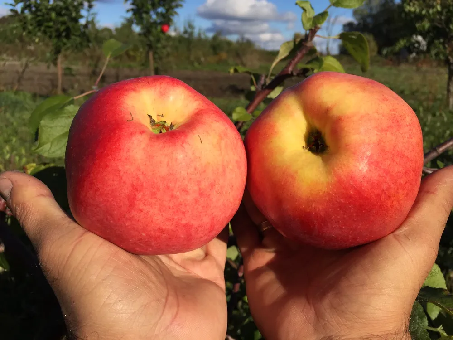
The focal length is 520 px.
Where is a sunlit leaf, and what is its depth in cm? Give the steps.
Position in the image: (55, 132)
Edge pixels: (44, 156), (68, 105)
Size in pixels = sqrt((68 - 44)^2 + (156 - 105)^2) = 56 px
True size ≈ 3.7 cm
Depth = focal length * true size / size in pixels = 520 * 3.7 / 56 = 34.4 cm
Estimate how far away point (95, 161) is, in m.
0.269
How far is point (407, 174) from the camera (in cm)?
28.0
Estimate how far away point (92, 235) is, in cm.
28.0
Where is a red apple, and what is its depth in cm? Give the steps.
Position in the image: (154, 167)
Edge pixels: (73, 120), (234, 211)
Size in pixels = sqrt((234 - 73)^2 + (211 - 120)^2) = 185 px
True size ≈ 9.7 cm
Depth = focal length * true size / size in pixels = 520 * 9.7 / 185 = 27.3 cm
